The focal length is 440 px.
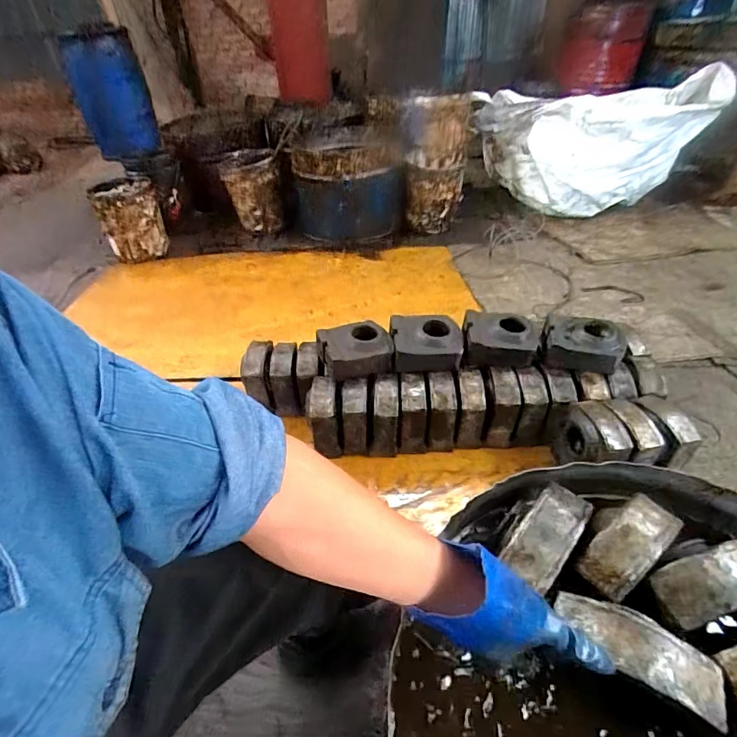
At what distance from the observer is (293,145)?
2437 millimetres

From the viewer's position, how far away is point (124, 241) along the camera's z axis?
7.468ft

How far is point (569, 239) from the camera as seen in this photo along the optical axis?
7.506 feet

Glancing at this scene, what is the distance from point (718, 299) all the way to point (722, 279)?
171 mm

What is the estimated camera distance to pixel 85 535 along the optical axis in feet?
0.784

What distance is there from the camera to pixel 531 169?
7.911 feet

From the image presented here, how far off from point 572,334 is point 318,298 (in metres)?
1.184

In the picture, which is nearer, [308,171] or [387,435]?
[387,435]

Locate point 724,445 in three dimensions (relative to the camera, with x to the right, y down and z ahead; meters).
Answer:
(0.959, 0.212, 1.196)

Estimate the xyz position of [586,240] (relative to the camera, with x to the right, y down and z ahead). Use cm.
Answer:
(111.9, -65.0, 231.4)

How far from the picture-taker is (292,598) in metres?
0.407

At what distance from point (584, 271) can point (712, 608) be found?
1.789 m

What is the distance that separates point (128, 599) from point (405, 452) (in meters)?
0.981

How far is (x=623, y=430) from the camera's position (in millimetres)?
998

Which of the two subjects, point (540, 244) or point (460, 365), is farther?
point (540, 244)

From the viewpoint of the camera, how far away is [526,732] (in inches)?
16.74

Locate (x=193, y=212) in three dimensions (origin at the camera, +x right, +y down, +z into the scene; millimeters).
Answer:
(-1040, -909, 2587)

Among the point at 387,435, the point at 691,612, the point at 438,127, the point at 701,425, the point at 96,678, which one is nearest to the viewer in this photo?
the point at 96,678

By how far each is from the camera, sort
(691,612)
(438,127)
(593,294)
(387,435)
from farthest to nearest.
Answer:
(438,127), (593,294), (387,435), (691,612)

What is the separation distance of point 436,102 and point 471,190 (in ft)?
2.249

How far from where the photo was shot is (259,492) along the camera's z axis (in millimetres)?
311

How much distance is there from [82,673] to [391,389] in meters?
0.910

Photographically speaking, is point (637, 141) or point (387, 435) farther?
point (637, 141)
